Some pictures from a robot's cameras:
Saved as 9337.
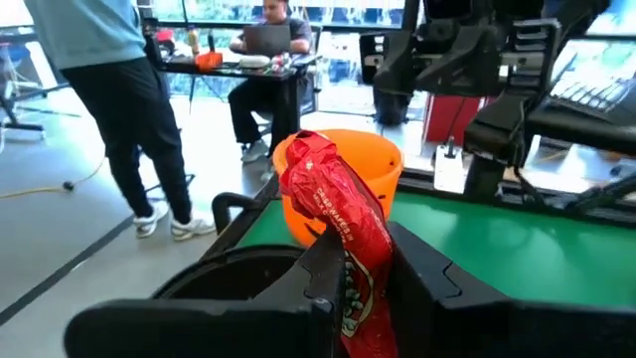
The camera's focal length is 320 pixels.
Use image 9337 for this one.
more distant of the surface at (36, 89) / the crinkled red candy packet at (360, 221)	the surface at (36, 89)
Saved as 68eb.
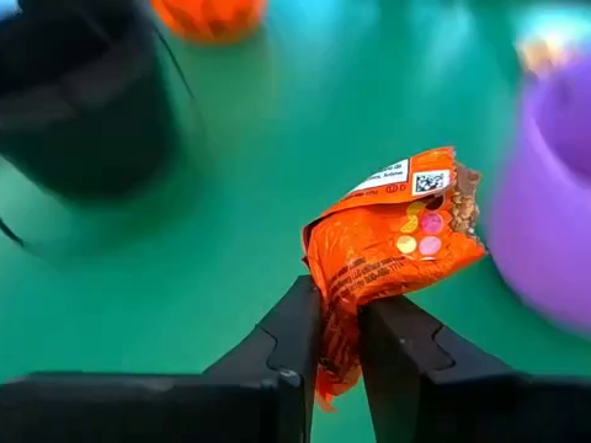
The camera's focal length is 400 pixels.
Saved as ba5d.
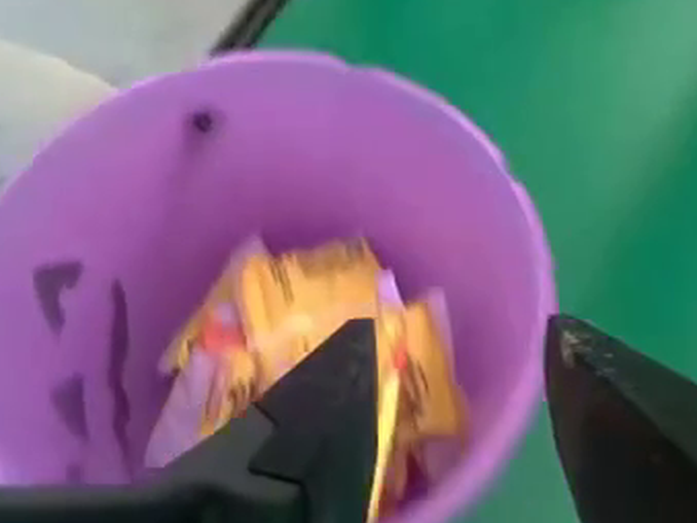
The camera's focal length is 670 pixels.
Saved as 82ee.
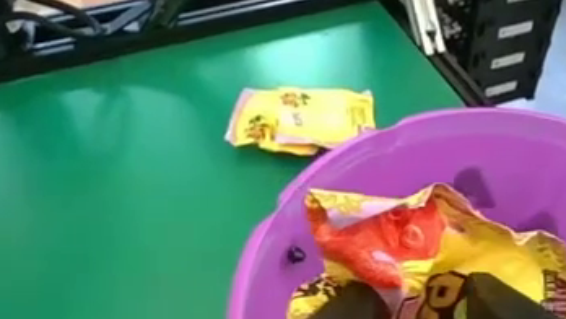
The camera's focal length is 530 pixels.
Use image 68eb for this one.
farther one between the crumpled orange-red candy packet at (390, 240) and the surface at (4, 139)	the surface at (4, 139)
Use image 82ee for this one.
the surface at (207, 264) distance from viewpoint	1.1ft
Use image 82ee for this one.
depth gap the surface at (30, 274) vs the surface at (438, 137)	0.4ft
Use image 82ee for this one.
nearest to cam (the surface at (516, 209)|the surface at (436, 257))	the surface at (436, 257)
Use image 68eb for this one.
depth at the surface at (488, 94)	1.4ft
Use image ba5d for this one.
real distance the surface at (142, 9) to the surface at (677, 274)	4.6ft
